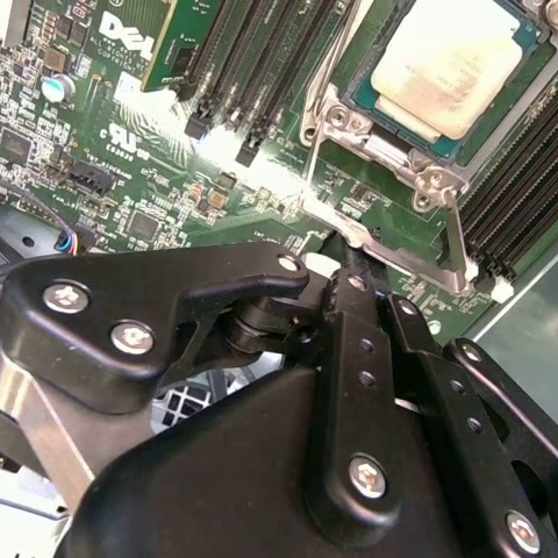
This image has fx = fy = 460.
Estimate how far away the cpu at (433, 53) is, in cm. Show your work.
Actual span ≈ 4.3 cm
Edge pixels: (396, 29), (495, 95)
Apparent span = √((495 - 396)² + (95 - 29)²) = 119 px
Depth = focal length × actual span / apparent span = 460 × 4.3 / 119 = 16.6 cm
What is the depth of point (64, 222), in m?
0.189
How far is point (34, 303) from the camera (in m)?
0.065
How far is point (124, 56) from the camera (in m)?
0.169
